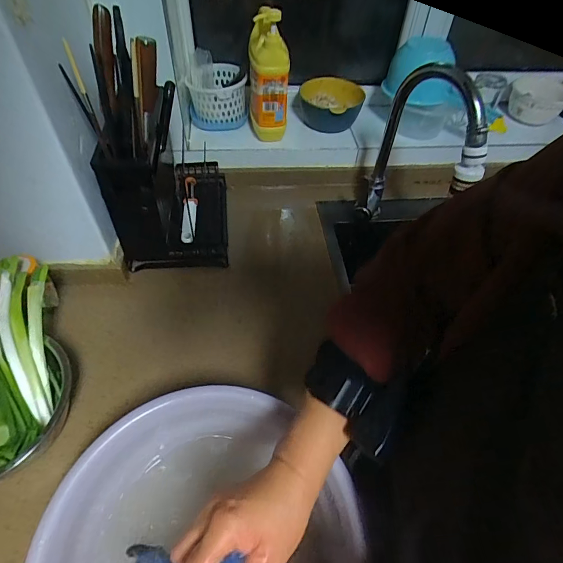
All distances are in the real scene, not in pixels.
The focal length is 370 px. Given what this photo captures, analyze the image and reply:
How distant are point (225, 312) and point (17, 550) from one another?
395mm

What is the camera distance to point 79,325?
62.6 centimetres

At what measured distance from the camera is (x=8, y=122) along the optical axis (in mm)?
475

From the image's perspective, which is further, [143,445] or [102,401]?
[102,401]

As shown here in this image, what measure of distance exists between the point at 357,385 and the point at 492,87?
895 millimetres

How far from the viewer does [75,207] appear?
1.903 feet

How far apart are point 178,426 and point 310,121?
730 mm

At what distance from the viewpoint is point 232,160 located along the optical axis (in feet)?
2.75

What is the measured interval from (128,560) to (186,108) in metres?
0.78

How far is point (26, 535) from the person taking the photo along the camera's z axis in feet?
1.45

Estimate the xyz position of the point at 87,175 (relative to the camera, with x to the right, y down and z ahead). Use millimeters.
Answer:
(-280, -153, 541)

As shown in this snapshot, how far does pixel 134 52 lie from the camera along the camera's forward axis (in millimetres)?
453

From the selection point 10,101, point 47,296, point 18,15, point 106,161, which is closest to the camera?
point 18,15

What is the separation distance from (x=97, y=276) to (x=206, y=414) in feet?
1.17

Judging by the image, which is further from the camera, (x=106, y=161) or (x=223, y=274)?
(x=223, y=274)

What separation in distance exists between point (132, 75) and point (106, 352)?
0.40 meters

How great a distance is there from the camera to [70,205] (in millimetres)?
579

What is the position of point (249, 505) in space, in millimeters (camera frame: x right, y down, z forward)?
(-24, 171, 286)

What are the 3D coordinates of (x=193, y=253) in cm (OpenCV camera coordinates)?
(-16.1, -5.2, 68.9)

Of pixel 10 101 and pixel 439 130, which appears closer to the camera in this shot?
pixel 10 101

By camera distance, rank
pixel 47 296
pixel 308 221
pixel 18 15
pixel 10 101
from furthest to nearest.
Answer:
pixel 308 221 → pixel 47 296 → pixel 10 101 → pixel 18 15

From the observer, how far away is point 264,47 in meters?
0.66

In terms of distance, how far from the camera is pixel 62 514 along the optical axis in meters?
0.37
